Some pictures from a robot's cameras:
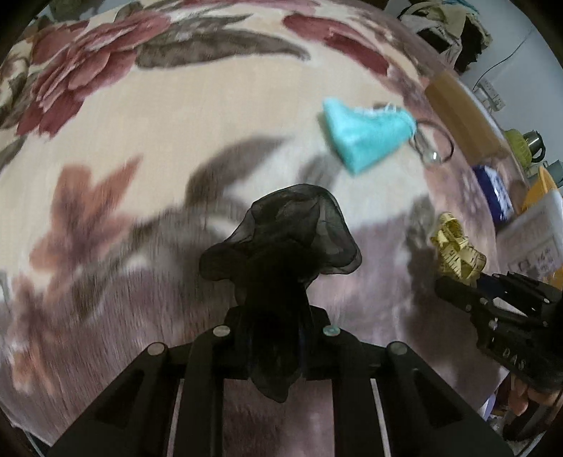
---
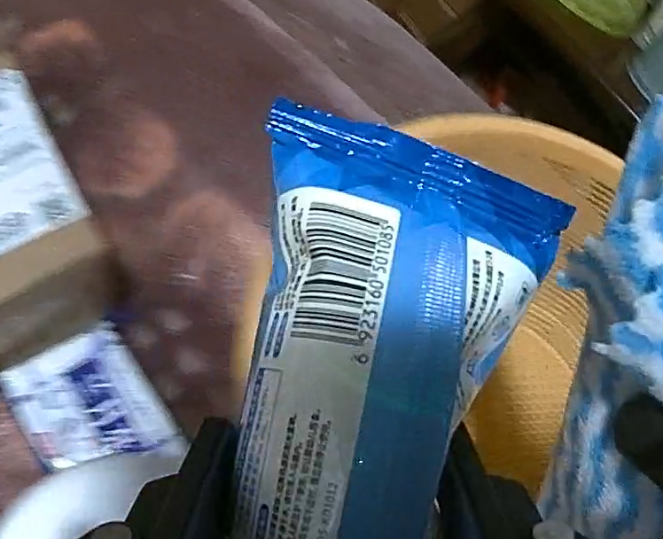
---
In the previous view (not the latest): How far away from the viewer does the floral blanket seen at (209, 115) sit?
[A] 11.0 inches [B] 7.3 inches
B
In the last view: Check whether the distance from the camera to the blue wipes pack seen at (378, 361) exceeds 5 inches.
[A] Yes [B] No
B
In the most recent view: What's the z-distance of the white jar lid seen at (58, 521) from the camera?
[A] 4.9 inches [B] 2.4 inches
A
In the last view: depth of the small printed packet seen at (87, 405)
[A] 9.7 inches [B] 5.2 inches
A
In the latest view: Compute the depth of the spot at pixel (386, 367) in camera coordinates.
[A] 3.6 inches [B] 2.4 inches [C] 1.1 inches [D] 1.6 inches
A
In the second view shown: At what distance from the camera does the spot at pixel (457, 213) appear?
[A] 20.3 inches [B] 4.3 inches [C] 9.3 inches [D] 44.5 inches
B
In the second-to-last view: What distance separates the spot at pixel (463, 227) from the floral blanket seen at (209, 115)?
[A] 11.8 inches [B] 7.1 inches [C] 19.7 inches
A
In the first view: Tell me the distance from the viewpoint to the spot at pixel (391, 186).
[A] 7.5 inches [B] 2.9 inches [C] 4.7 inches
A
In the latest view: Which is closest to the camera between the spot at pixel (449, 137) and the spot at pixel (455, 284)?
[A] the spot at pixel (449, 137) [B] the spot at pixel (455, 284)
B
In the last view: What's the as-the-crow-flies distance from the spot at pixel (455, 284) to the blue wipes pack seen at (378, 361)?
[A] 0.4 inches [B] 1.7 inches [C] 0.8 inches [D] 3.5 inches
C
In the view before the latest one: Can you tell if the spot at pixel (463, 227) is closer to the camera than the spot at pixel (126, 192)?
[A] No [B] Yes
A
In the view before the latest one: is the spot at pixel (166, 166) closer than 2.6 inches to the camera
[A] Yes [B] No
B
